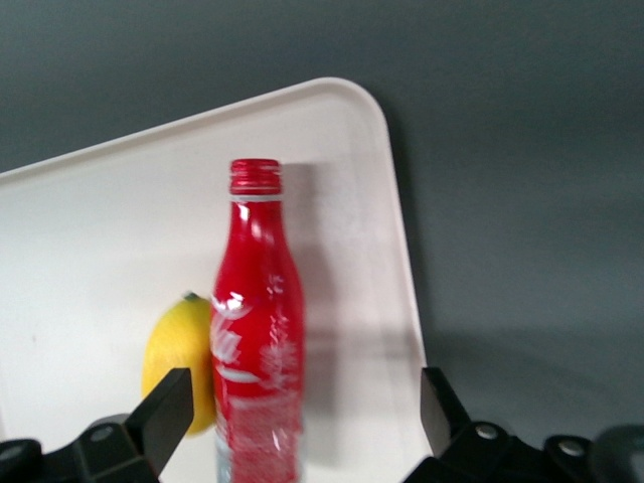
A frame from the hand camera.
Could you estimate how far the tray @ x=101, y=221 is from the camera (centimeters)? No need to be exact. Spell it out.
twenty-eight centimetres
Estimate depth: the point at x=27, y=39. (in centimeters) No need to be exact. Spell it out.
twenty-nine centimetres
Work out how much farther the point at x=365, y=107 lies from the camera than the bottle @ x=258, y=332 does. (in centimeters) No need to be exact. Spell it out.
four centimetres
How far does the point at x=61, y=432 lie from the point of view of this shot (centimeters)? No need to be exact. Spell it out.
thirty-one centimetres
